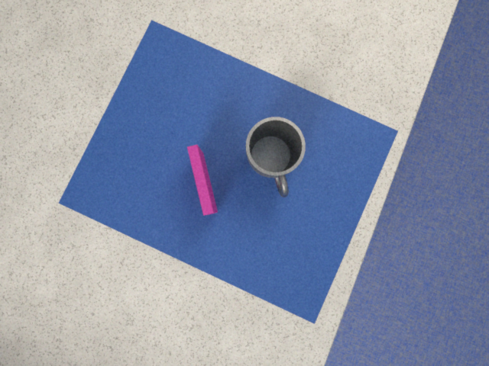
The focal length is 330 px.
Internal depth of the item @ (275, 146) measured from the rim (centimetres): 8
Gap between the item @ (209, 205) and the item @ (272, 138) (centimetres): 6
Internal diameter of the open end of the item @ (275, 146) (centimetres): 7
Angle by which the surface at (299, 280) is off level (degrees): 0
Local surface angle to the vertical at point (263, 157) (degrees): 90
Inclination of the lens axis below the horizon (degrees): 85
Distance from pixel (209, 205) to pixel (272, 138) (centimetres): 16
